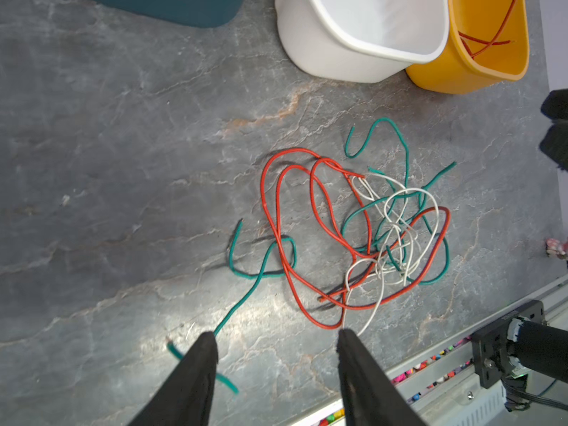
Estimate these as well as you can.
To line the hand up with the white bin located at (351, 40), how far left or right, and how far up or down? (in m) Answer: right 0.060 meters / up 0.112 meters
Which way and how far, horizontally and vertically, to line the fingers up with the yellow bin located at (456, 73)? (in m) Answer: right 0.203 meters / up 0.095 meters
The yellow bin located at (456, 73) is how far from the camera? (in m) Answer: around 0.260 meters
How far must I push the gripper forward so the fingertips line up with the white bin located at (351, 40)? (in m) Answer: around 0.144 meters
